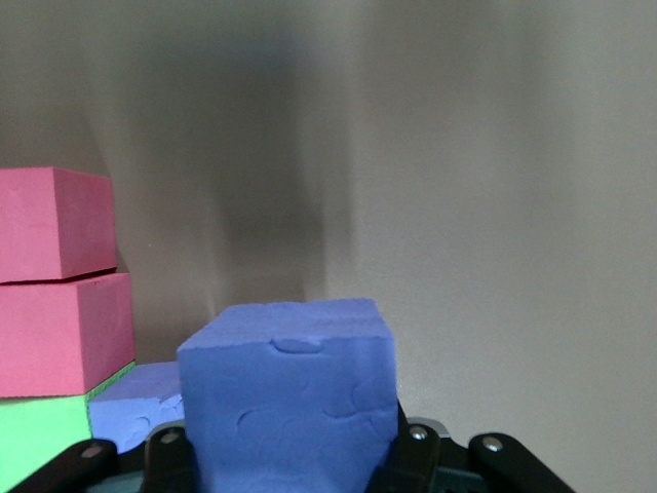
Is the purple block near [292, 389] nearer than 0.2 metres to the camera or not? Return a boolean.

true

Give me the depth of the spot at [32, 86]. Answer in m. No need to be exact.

0.26 metres

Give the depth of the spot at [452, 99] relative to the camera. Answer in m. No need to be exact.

0.27 metres

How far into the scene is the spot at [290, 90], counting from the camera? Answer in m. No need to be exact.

0.27 metres

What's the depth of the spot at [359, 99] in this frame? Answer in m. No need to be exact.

0.27 metres

